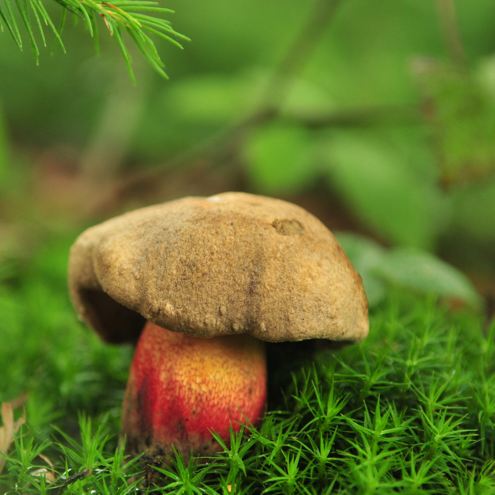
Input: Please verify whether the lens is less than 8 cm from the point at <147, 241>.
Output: no
